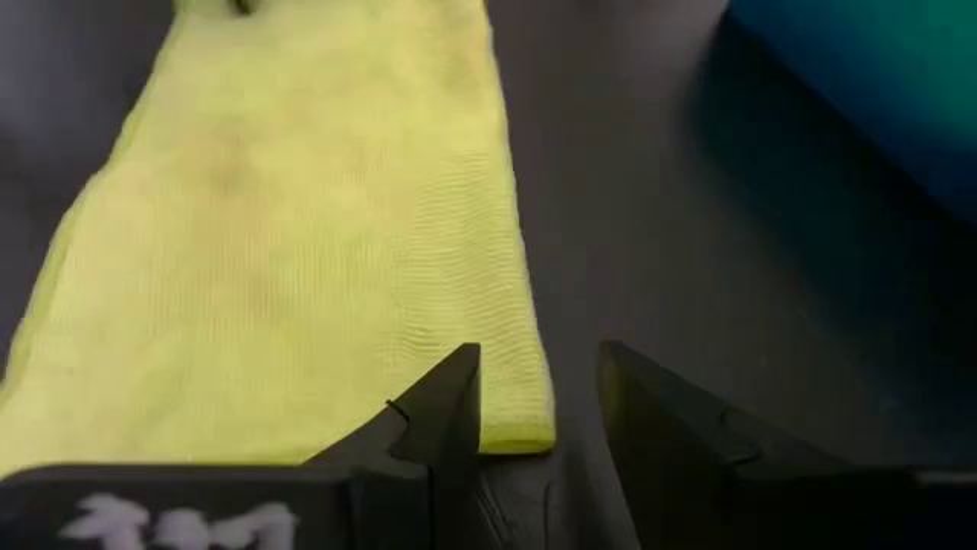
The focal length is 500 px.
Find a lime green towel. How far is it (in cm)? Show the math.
Pixel: (286, 252)
Endpoints: (55, 238), (516, 223)
Size in the image = sqrt((516 - 55)^2 + (238 - 223)^2) = 461 px
Real size ≈ 14.8 cm
Distance = focal length * real size / size in the image = 500 * 14.8 / 461 = 16.1 cm
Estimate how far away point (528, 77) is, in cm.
21.4
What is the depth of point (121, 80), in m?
0.216
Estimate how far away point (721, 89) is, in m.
0.210
